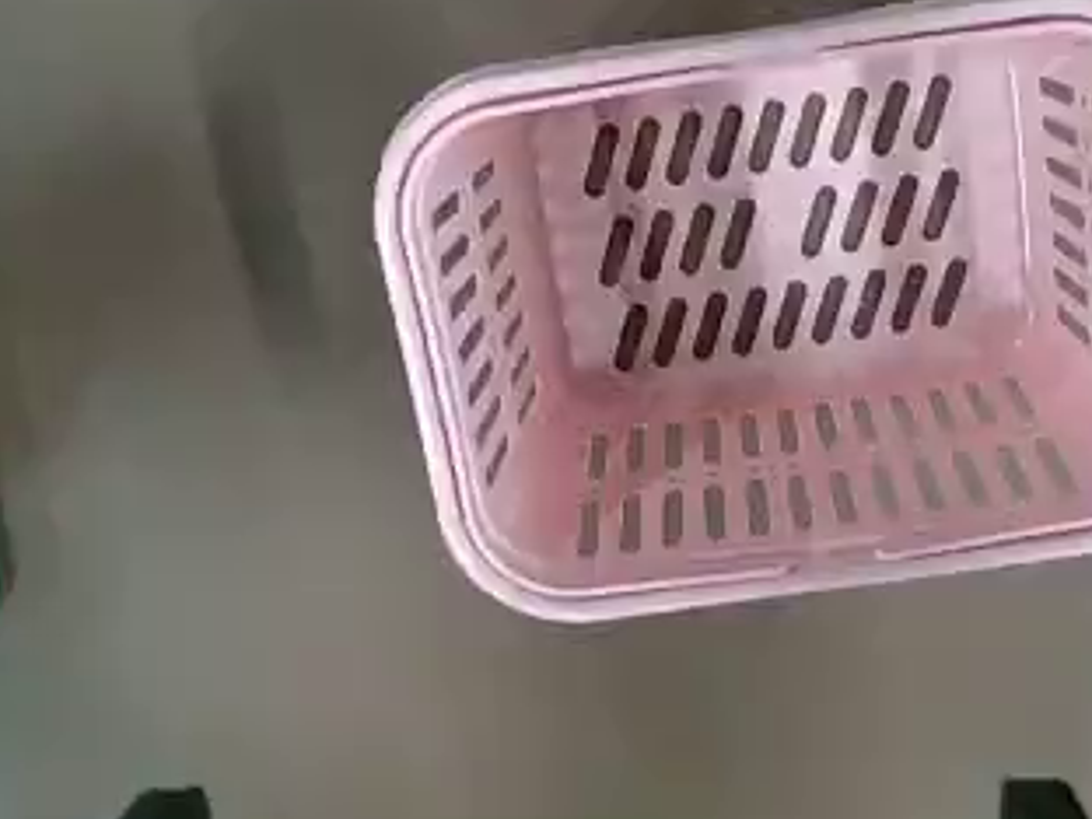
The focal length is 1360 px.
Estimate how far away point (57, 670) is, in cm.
67.6
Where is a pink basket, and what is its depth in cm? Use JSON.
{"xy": [810, 309], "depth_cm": 61.6}
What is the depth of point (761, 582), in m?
0.480
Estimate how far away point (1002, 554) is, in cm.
47.8
